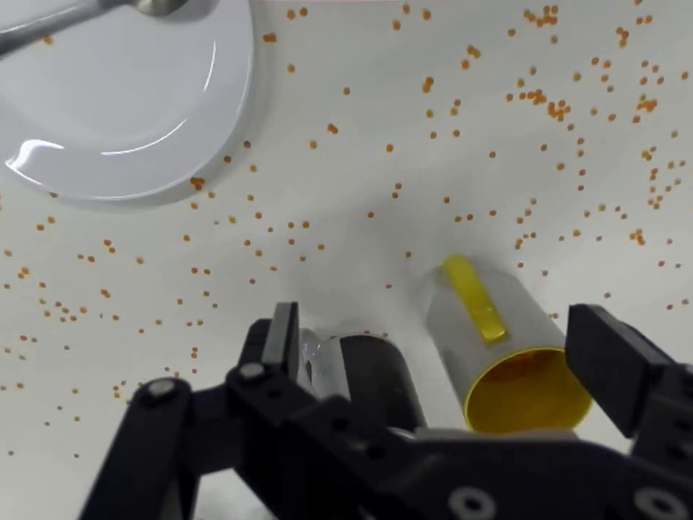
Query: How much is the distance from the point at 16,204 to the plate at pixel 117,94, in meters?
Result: 0.104 meters
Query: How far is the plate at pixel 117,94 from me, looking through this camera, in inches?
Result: 11.4 inches
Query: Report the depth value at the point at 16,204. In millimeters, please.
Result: 317 millimeters
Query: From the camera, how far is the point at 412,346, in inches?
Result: 15.6 inches
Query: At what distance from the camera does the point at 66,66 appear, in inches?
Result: 11.0 inches
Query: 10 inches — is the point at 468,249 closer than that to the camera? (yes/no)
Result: no
